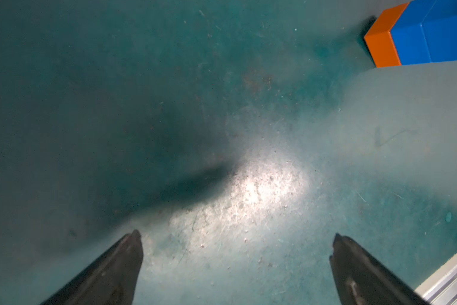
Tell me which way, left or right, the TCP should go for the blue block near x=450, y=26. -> Right.
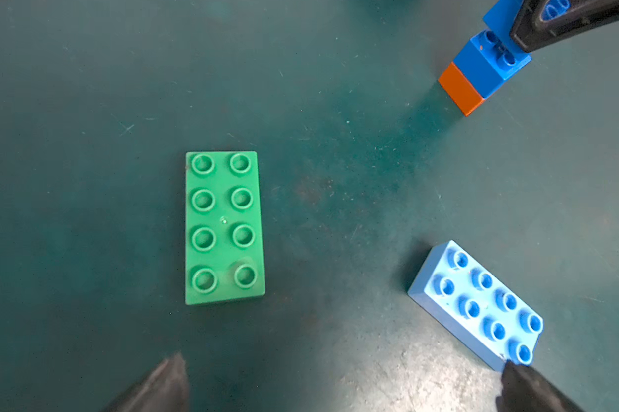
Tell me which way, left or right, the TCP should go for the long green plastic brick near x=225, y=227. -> Left.
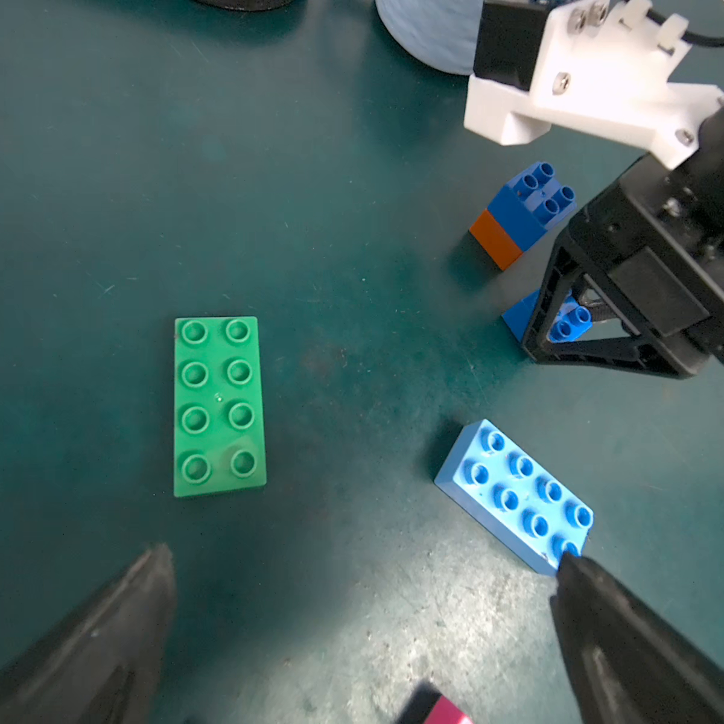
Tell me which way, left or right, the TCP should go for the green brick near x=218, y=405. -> Left.
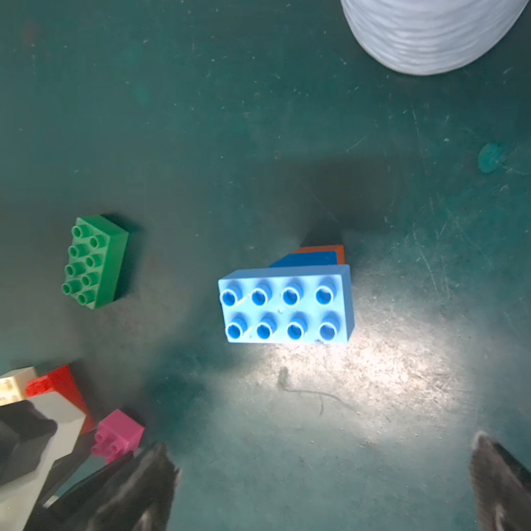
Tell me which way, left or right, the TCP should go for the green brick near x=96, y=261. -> Left.
